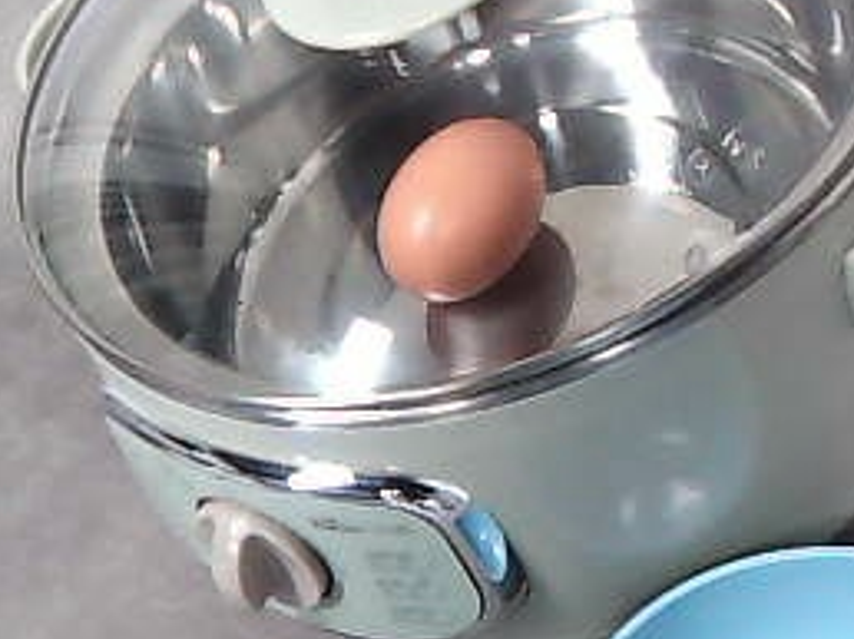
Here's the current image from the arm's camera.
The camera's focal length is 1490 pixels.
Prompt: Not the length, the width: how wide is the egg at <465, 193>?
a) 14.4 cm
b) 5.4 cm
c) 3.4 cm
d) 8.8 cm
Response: b)

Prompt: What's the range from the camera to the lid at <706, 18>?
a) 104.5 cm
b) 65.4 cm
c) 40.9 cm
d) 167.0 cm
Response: c)

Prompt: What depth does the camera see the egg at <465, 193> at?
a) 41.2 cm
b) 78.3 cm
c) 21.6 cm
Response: a)

